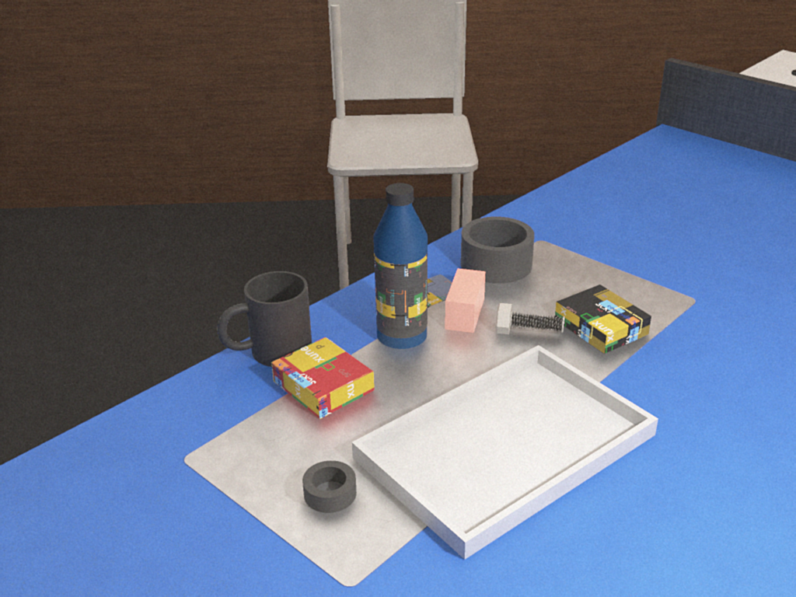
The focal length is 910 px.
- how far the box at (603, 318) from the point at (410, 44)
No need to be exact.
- About 198 centimetres.
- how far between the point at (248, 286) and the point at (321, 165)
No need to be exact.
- About 245 centimetres.
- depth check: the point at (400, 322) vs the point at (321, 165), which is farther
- The point at (321, 165).
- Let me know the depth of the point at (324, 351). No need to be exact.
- About 100 centimetres.
